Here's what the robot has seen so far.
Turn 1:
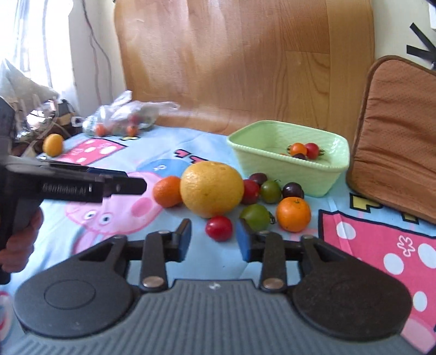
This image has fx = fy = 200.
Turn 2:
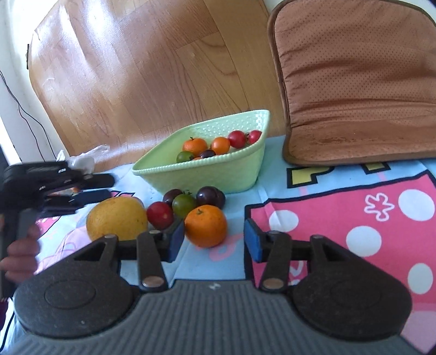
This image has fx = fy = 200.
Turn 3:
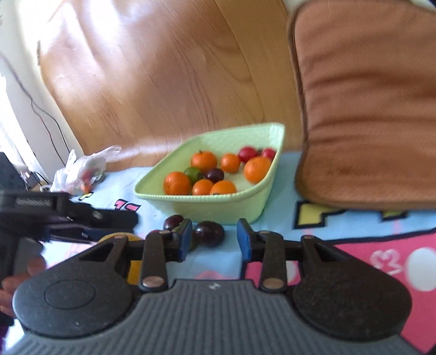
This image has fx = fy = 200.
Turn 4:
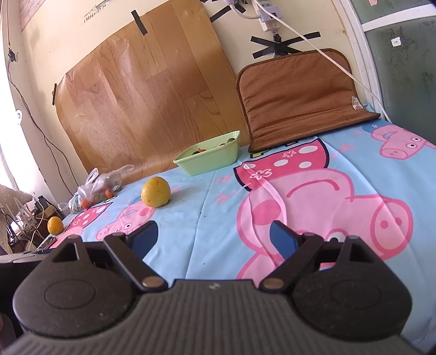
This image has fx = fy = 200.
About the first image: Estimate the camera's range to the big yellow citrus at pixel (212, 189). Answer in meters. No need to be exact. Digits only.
0.19
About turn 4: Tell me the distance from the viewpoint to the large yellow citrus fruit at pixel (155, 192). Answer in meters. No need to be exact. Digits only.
0.39
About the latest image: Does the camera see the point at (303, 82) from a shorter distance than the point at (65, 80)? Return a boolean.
true
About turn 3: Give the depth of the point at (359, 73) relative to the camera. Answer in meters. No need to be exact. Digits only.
0.19
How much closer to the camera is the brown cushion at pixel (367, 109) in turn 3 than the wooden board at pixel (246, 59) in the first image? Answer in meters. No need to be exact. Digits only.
0.16
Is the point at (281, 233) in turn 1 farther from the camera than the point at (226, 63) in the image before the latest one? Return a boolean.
false
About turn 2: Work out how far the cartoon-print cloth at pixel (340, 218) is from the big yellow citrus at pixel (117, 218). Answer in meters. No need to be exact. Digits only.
0.19
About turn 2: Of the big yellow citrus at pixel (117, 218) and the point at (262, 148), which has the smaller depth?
big yellow citrus at pixel (117, 218)
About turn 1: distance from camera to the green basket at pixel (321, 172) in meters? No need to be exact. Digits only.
0.21
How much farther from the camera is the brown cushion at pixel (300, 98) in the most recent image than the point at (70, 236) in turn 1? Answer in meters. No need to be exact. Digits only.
0.33
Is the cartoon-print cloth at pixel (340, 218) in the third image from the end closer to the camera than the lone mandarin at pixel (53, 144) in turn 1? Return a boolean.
true
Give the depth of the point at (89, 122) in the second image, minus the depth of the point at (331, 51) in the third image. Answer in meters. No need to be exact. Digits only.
0.30
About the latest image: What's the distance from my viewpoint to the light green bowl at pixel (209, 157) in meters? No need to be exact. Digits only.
0.47
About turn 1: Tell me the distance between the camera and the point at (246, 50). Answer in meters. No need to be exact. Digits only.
0.36
